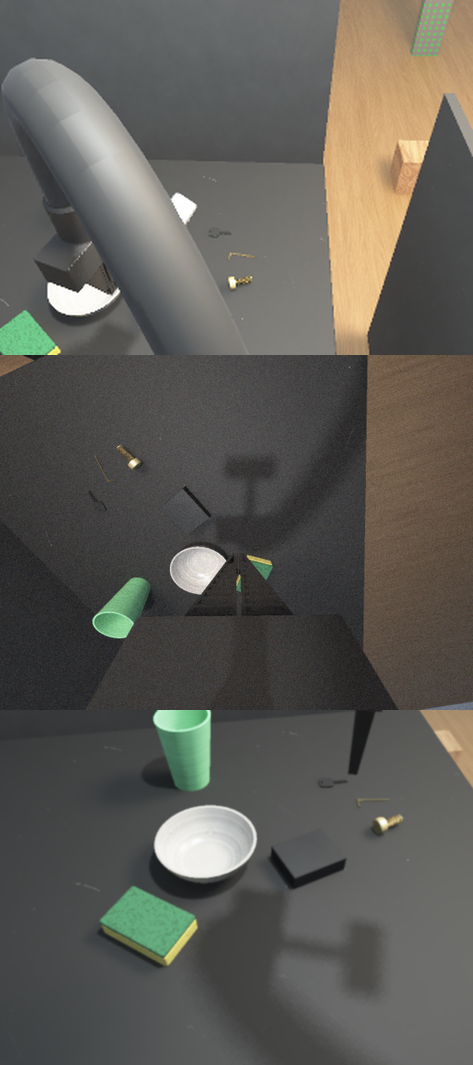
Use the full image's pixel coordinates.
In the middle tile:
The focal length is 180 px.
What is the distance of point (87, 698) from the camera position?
0.546m

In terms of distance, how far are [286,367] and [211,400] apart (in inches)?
5.14

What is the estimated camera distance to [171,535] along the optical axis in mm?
411

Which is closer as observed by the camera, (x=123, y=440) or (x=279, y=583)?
(x=123, y=440)

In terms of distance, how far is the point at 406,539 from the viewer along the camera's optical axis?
4.644 ft

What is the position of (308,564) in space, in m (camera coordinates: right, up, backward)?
(0.184, -0.083, -0.459)

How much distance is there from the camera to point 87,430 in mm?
314

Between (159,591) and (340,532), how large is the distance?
0.488 m

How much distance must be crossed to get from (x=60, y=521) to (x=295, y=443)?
516 millimetres

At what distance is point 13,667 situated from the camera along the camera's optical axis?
0.422 meters

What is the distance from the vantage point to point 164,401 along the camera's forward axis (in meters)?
0.298

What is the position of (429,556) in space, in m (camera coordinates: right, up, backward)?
(1.617, -0.202, -1.497)

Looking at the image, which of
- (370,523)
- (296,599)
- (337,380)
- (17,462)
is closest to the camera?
(337,380)

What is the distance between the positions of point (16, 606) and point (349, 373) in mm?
882

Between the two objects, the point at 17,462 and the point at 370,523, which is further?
the point at 370,523

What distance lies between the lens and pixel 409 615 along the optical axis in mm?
1826

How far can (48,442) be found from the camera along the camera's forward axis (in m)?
0.320

